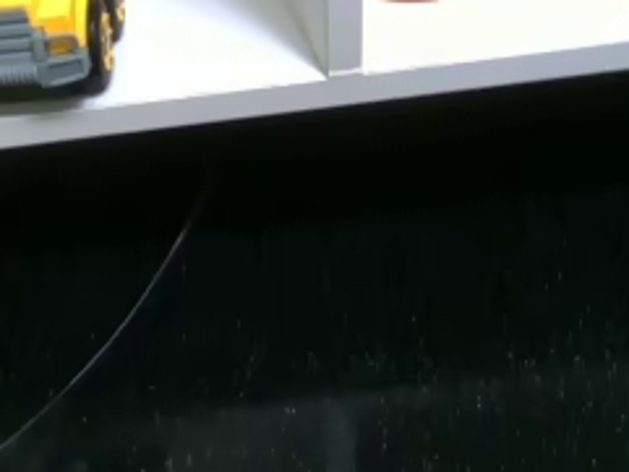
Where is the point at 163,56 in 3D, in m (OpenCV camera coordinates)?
(-0.058, -0.068, 0.314)

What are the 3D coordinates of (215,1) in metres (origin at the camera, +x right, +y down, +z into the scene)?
(-0.042, -0.099, 0.353)

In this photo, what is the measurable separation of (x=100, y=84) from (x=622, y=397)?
0.21 m

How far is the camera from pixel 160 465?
276 mm

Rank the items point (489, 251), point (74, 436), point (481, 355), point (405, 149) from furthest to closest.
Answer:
point (405, 149), point (489, 251), point (481, 355), point (74, 436)

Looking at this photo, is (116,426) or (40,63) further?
(116,426)

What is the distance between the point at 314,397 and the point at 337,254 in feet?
0.27

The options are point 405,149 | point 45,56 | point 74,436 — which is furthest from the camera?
point 405,149

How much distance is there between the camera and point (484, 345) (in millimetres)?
324

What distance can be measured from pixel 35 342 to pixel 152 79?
0.11 m

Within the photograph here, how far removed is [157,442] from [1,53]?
0.459 ft

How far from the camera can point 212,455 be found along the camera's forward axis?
0.919 feet

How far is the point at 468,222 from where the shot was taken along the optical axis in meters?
0.38

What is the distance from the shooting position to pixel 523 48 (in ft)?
1.02

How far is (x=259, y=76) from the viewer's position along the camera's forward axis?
0.30 meters

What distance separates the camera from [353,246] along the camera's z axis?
372mm

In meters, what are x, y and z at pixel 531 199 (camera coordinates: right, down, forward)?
(0.094, -0.017, 0.399)

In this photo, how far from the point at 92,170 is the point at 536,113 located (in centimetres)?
23.1

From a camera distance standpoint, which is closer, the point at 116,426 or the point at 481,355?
the point at 116,426

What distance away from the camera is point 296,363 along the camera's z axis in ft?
1.03

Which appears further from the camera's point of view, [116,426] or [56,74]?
[116,426]

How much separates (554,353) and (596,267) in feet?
0.18

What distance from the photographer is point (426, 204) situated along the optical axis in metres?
0.40
